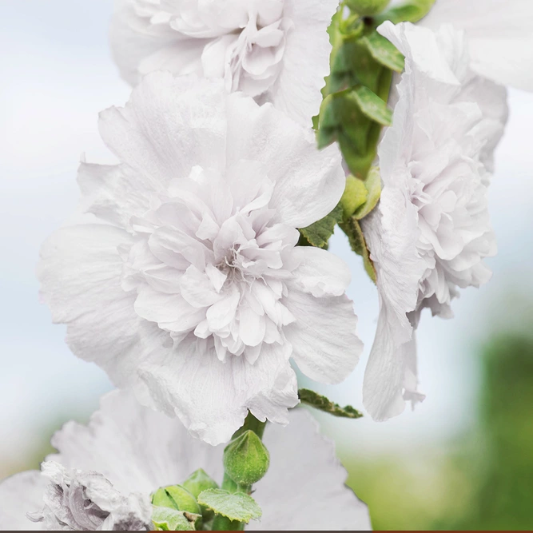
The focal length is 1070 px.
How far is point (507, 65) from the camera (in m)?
0.31
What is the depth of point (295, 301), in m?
0.27
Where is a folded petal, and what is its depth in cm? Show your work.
Position in the image: (93, 298)
Opposite edges: (65, 228), (129, 381)
Span in the image = √((129 - 65)² + (381 - 228)²) = 166 px
Real span ≈ 4.4 cm
Depth = focal length · real span / span in the image = 1070 · 4.4 / 166 = 28.4 cm
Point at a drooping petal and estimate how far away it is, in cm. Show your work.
Position in the image: (218, 387)
Opposite edges: (145, 381), (296, 389)
Span in the image = √((296 - 145)² + (389 - 381)²) = 151 px
Real span ≈ 3.9 cm
Depth = focal length · real span / span in the image = 1070 · 3.9 / 151 = 27.6 cm
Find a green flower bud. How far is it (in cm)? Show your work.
Position in the image: (246, 459)
Opposite edges: (244, 485), (248, 429)
Span in the image = √((248 - 244)² + (485 - 429)²) = 56 px
Real span ≈ 1.5 cm
Depth = focal length · real span / span in the image = 1070 · 1.5 / 56 = 28.7 cm
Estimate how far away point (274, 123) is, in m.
0.27
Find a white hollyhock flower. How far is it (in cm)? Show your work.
Position in the image: (430, 201)
Opposite edges: (391, 415), (452, 29)
Span in the image = √((452 - 391)² + (415 - 29)²) = 391 px
Real span ≈ 10.4 cm
Depth = focal length · real span / span in the image = 1070 · 10.4 / 391 = 28.5 cm
